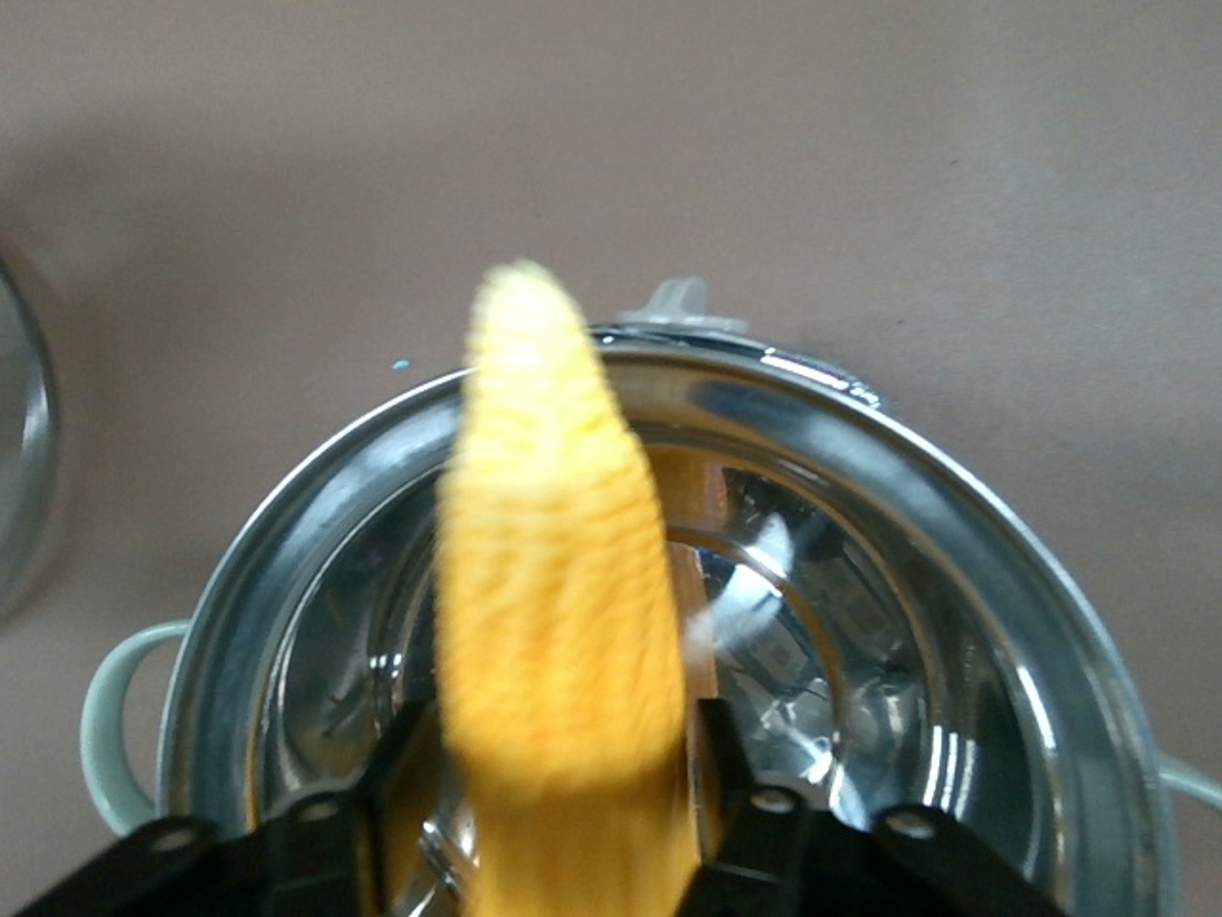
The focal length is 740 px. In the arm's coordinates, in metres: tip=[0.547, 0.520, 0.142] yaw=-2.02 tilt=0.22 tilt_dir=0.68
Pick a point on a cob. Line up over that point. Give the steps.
Cob: at (558, 610)
Going straight down, the gripper lands at: (566, 730)
Offset right in the picture ≈ 0.000 m
Offset up in the picture ≈ 0.029 m
Picture right, in the arm's axes = (cos(yaw), sin(yaw)) = (cos(-2.02), sin(-2.02)) = (-0.434, -0.901)
Picture up, in the arm's axes = (-sin(yaw), cos(yaw)) = (0.901, -0.434)
Move = offset right * picture right + offset up * picture up = 0.000 * (-0.434, -0.901) + 0.029 * (0.901, -0.434) = (0.026, -0.013) m
Target = tip + move = (0.547, 0.520) + (0.026, -0.013) = (0.573, 0.507) m
Length of the move = sqrt(0.026^2 + (-0.013)^2) = 0.029 m
Lined up already (within 0.02 m)? 0.029 >= 0.02, so no
